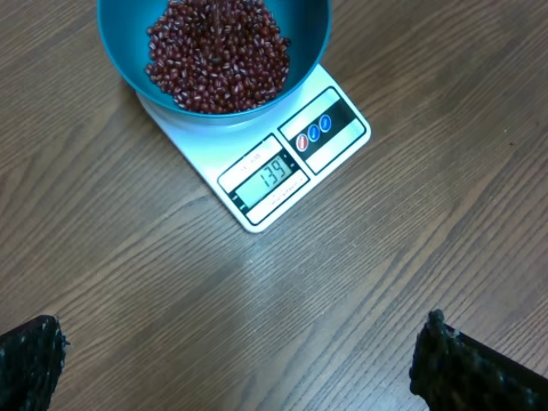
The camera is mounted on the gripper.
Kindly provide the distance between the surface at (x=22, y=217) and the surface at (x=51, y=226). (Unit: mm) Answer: 29 millimeters
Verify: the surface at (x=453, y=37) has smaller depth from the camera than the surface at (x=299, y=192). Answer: no
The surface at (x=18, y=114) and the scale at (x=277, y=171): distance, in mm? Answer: 254 millimeters
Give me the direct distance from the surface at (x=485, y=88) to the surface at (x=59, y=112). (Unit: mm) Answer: 427 millimeters
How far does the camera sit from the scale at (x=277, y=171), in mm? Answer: 339 millimeters
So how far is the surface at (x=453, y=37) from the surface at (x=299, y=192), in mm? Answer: 239 millimeters
